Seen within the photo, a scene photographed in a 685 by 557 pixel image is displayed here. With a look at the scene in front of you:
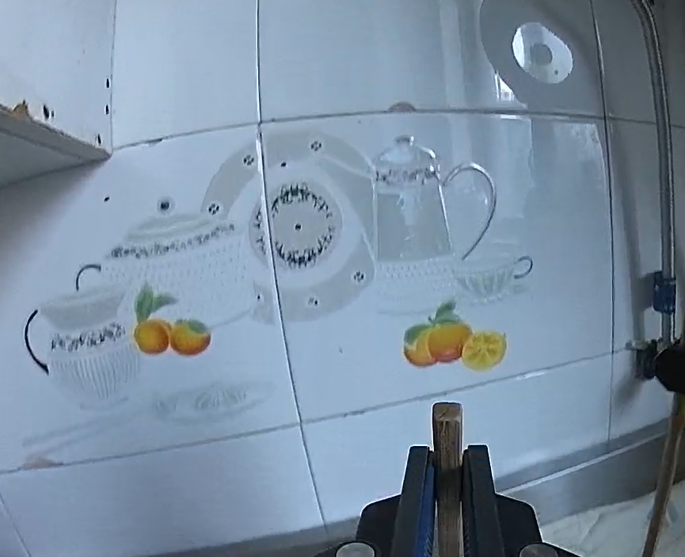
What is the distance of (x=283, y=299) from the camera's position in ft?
1.298

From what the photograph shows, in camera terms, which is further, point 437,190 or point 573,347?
point 573,347

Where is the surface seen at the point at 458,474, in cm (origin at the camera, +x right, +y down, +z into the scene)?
(2.7, 4.8, 11.0)

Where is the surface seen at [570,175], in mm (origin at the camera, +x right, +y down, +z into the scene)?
(215, -105, 426)

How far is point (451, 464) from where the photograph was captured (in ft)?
0.358

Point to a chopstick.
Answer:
(448, 519)

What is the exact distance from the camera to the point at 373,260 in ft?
1.327

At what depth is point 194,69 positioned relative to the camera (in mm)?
360

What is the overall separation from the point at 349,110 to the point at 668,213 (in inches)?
12.77

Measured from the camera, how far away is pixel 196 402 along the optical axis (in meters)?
0.392

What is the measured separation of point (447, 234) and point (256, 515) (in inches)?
12.21

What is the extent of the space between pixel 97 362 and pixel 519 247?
38.7 cm

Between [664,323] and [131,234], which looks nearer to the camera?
[131,234]

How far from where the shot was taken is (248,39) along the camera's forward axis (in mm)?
364

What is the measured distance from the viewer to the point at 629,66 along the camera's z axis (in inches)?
16.65

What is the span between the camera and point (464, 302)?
1.387ft

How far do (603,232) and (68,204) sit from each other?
497mm
